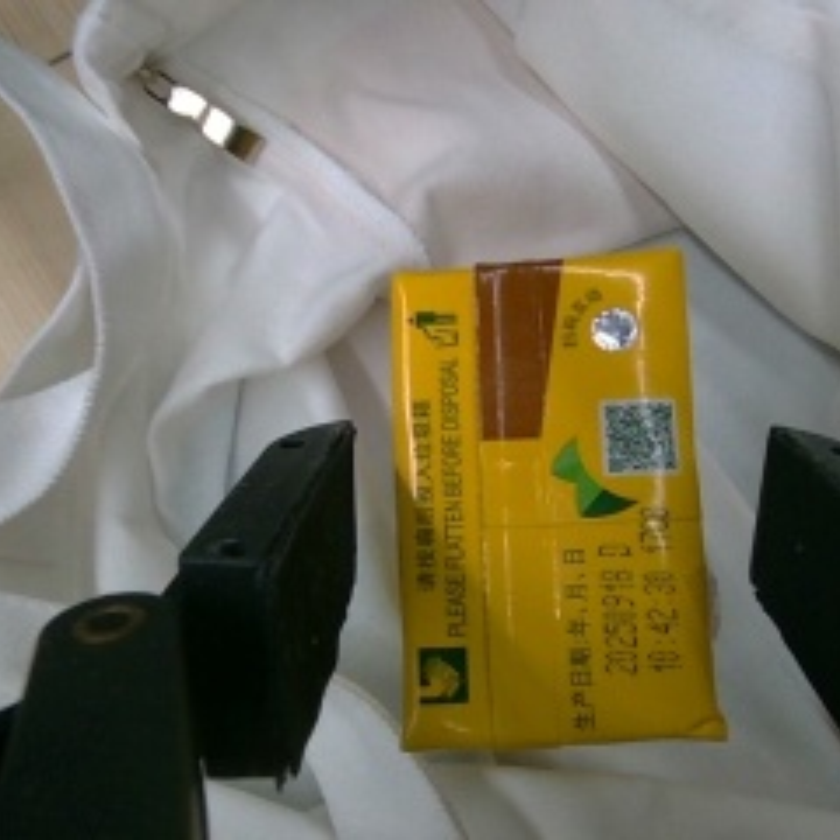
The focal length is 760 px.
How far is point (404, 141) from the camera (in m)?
0.20
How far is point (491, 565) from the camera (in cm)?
9.6
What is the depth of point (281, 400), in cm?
19.2
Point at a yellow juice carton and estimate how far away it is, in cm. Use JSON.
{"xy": [547, 481], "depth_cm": 9.7}
